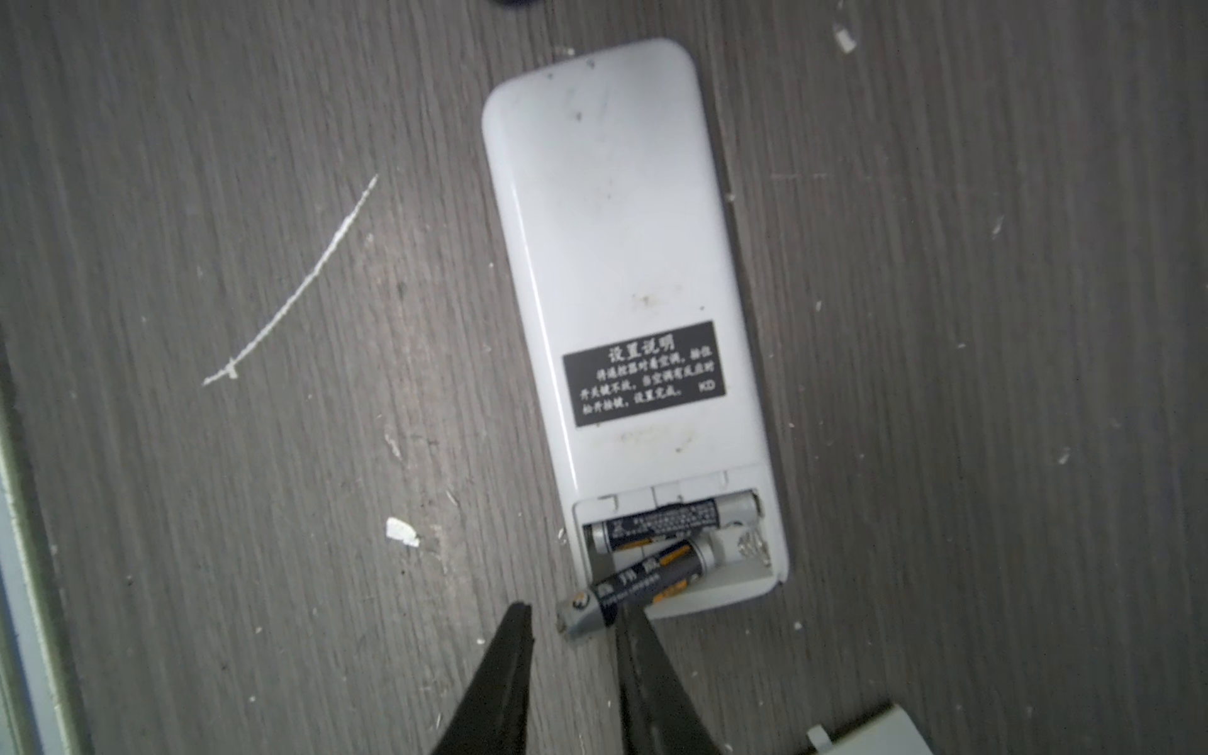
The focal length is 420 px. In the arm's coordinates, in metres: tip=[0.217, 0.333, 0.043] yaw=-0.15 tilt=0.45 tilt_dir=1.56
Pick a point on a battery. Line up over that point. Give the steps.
Battery: pixel (673, 523)
Where the gripper would land: (577, 599)
Offset right in the image ≈ 0.025 m
Offset up in the image ≈ 0.017 m
Image right, in the arm's axes = (cos(yaw), sin(yaw)) = (cos(-0.15), sin(-0.15)) = (0.989, -0.149)
Image up, in the arm's axes = (-sin(yaw), cos(yaw)) = (0.149, 0.989)
Move = offset right × image right + offset up × image up = 0.025 × (0.989, -0.149) + 0.017 × (0.149, 0.989) = (0.027, 0.013) m
Goal = tip + move = (0.217, 0.333) + (0.027, 0.013) = (0.244, 0.346) m
Length of the move = √(0.027² + 0.013²) = 0.030 m
Already lined up (within 0.02 m)? 0.030 ≥ 0.02, so no
